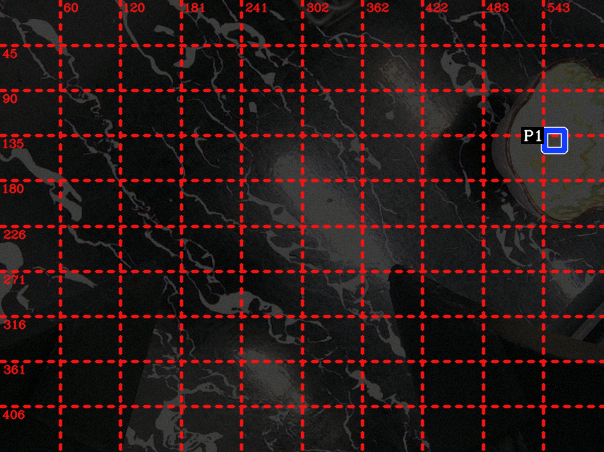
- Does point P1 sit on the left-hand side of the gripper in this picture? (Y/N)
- N
